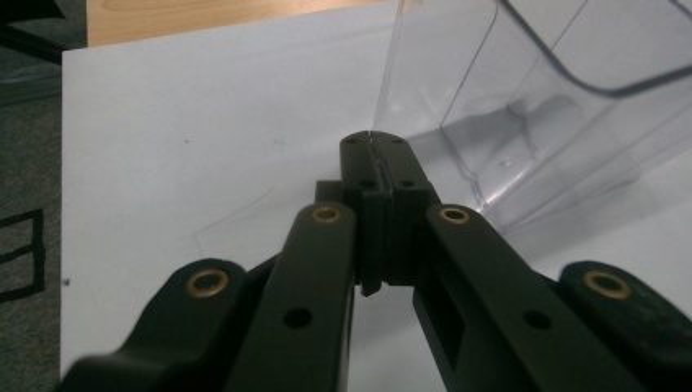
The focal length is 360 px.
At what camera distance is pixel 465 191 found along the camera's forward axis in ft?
0.53

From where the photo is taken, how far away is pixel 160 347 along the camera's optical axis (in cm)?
5.0

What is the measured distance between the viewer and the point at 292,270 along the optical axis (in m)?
0.07

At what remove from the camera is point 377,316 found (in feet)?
0.44

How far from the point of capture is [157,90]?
17.3cm

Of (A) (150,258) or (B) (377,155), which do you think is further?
(A) (150,258)

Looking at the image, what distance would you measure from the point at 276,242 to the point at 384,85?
9.9 centimetres

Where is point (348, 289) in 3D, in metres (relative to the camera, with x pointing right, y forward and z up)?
(0.000, 0.061, -0.016)

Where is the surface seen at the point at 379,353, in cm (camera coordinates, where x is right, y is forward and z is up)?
(1.2, 12.9, -5.8)

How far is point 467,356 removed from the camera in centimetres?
6.3

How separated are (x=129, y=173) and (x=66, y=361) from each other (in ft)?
0.24

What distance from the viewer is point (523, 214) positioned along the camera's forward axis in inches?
6.22

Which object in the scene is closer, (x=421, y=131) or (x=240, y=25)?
(x=421, y=131)

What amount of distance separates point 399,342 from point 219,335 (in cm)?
9.3

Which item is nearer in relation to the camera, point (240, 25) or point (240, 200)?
point (240, 200)

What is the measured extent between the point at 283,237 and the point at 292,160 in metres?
0.04

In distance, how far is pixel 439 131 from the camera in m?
0.17
